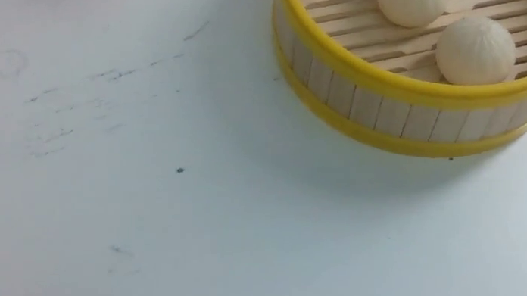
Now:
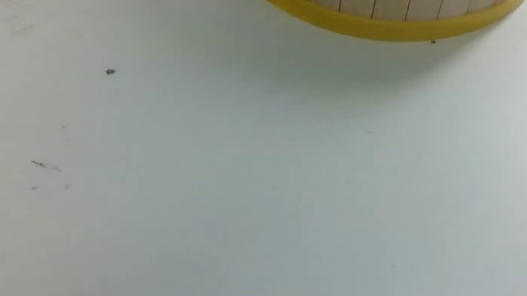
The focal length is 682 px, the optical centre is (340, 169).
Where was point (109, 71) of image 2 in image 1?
[179, 170]
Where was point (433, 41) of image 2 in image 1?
[451, 158]
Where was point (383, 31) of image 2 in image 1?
[409, 148]
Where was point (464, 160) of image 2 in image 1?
[470, 268]
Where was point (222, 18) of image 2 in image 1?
[275, 127]
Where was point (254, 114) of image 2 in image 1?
[296, 215]
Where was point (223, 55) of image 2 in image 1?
[274, 160]
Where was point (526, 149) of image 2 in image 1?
[524, 262]
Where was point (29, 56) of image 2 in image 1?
[115, 151]
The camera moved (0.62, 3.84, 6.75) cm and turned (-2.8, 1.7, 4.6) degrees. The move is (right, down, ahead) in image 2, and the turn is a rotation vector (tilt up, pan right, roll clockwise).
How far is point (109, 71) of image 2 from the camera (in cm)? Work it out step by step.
Same point in image 1: (179, 170)
Lens distortion: small
With the camera's turn undone = (179, 170) rotated by (2.8, -1.7, -4.6) degrees = (157, 150)
Shift in y = 150 - 71 = 79 px
Pixels from centre = 150 - 169 = -19 px
Depth = (focal length × move down - pixels from centre × move ahead) / shift = (682 × 3.84 - (-19) × 6.75) / 79 = (2618.88 - (-128.25)) / 79 = 2747.13 / 79 = 34.8 cm
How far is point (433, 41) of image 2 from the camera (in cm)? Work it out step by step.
Same point in image 1: (451, 158)
Lens distortion: small
With the camera's turn undone = (451, 158) rotated by (2.8, -1.7, -4.6) degrees = (428, 117)
Shift in y = 117 - 41 = 76 px
Pixels from centre = 117 - 169 = -52 px
Depth = (focal length × move down - pixels from centre × move ahead) / shift = (682 × 3.84 - (-52) × 6.75) / 76 = (2618.88 - (-351)) / 76 = 2969.88 / 76 = 39.1 cm
